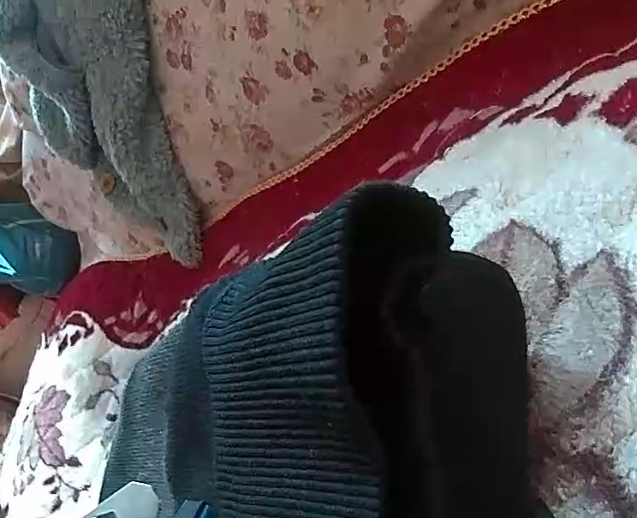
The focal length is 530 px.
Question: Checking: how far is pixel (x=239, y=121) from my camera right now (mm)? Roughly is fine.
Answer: 485 mm

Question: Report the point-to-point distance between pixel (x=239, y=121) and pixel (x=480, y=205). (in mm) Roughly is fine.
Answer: 342 mm

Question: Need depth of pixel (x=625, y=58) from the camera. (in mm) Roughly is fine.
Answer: 186 mm

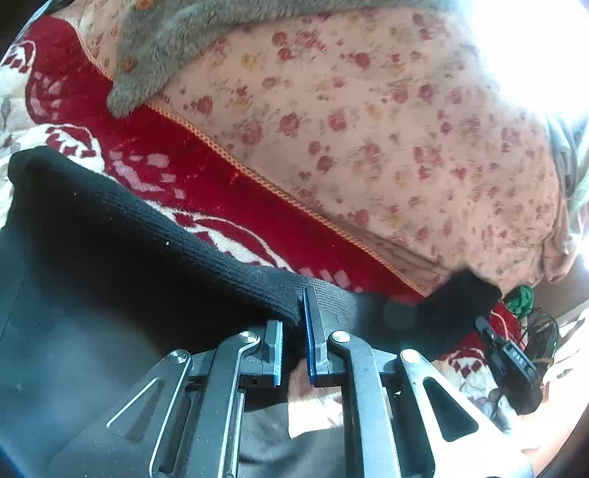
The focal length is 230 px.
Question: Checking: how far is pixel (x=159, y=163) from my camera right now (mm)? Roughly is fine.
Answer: 213 mm

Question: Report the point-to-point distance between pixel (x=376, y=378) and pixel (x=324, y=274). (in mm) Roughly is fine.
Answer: 215 mm

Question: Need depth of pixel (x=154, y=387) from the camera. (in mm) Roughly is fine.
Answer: 48 mm

